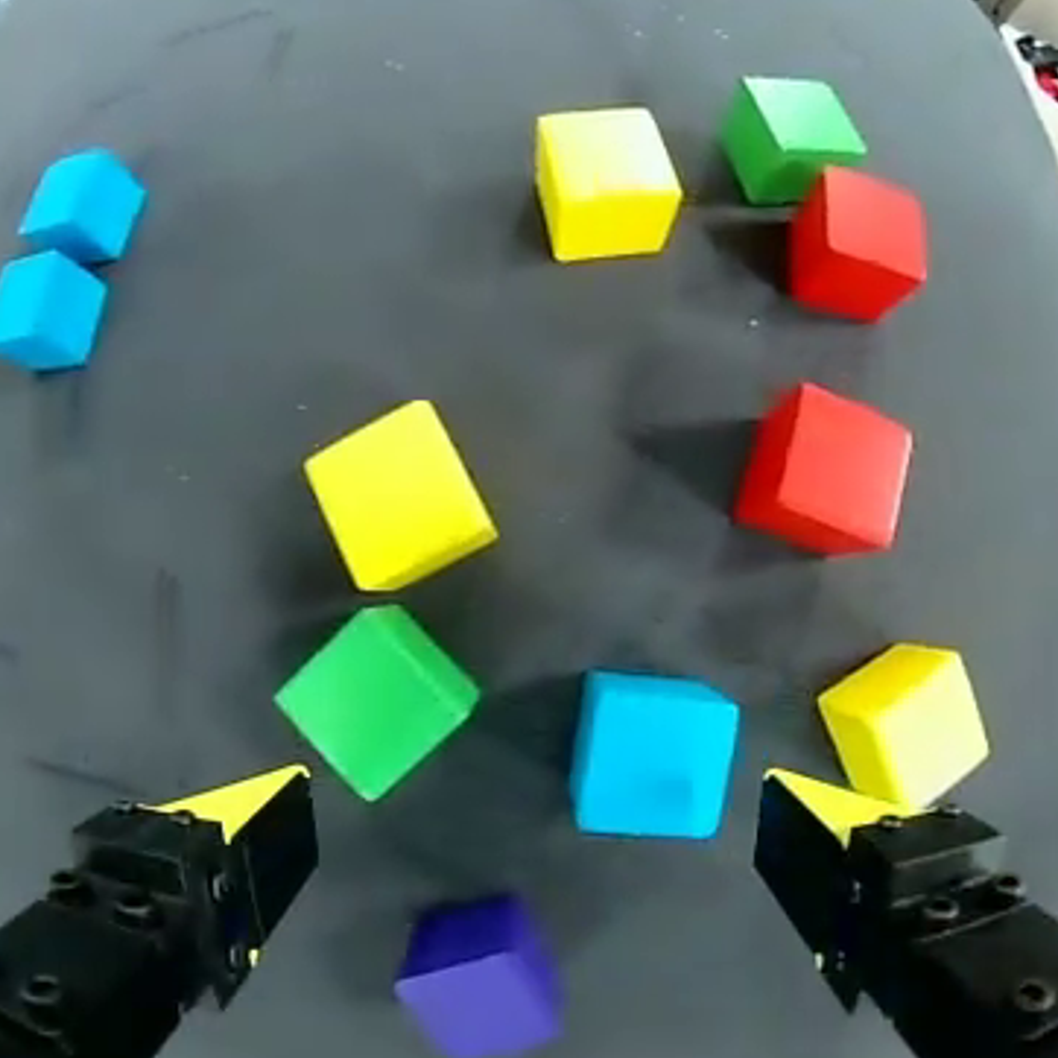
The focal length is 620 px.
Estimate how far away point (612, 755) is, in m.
0.12
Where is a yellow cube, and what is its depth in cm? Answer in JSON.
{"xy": [398, 498], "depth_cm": 12.2}
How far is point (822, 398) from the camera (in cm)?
12.1
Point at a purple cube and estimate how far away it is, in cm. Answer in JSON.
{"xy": [477, 980], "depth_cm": 11.5}
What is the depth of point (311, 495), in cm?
15.3
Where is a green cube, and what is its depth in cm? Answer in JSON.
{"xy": [378, 694], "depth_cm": 12.0}
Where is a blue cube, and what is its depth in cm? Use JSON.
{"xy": [659, 737], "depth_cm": 11.7}
